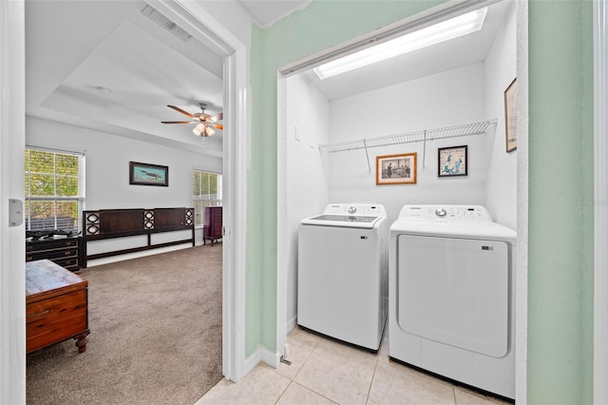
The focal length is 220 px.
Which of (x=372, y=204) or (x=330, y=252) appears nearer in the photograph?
(x=330, y=252)

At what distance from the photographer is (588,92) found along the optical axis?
2.46ft

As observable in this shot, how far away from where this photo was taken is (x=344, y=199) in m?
2.59

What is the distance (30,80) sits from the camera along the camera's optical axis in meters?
2.30

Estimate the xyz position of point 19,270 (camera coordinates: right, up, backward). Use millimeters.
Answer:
(-822, -196, -642)

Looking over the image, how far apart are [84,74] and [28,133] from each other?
171 cm

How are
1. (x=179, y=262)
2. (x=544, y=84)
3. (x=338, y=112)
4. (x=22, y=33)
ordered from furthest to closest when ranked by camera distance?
1. (x=179, y=262)
2. (x=338, y=112)
3. (x=544, y=84)
4. (x=22, y=33)

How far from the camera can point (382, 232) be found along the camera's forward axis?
1839 millimetres

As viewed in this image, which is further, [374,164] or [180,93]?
[180,93]

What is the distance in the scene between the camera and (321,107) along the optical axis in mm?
2514

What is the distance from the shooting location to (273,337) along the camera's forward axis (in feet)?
4.94

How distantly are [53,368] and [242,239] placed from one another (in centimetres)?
154

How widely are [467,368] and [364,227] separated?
1.01m

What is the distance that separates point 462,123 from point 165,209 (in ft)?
17.7

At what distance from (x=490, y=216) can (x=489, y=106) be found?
931 mm

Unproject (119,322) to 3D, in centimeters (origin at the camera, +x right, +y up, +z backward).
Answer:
(-169, -110, -203)

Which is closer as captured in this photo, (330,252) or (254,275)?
(254,275)

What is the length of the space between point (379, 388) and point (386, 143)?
6.88 ft

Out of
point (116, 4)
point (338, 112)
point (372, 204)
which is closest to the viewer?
point (116, 4)

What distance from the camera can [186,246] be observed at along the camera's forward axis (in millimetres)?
5305

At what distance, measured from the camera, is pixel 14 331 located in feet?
2.07

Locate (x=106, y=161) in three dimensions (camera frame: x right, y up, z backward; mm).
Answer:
(-3596, 754, -4051)

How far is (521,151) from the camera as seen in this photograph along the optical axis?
87 cm
